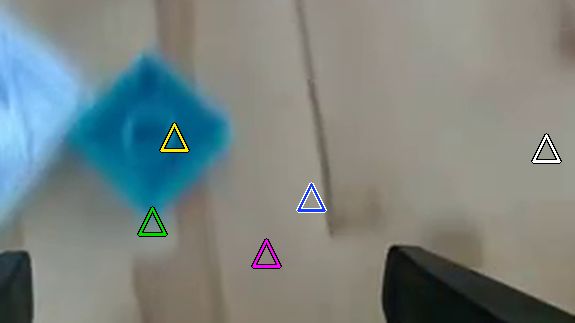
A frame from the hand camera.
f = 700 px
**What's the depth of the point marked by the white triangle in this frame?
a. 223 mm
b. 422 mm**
a. 223 mm

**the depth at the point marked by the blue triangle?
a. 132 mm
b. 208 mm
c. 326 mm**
b. 208 mm

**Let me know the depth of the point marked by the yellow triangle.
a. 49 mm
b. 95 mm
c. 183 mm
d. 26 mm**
c. 183 mm

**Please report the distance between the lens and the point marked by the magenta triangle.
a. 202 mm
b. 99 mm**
a. 202 mm

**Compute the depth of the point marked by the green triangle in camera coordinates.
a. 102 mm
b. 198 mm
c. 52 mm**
b. 198 mm

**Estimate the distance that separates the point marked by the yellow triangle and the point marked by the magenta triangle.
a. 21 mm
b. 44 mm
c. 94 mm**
b. 44 mm

